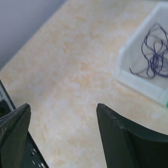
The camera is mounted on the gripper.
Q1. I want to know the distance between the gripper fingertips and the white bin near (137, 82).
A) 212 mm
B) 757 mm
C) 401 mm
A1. A

